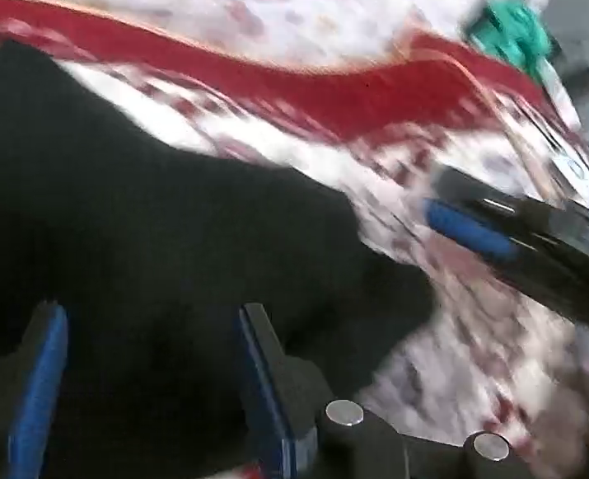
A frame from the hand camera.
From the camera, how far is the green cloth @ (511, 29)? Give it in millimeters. approx. 697 millimeters
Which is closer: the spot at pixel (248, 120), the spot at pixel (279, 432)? the spot at pixel (279, 432)
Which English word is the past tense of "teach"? Taught
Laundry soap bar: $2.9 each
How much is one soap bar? One soap bar costs $2.9.
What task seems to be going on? Probably handling or folding a black cloth
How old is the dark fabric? Can't tell from a photo
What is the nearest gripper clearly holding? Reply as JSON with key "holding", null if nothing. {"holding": null}
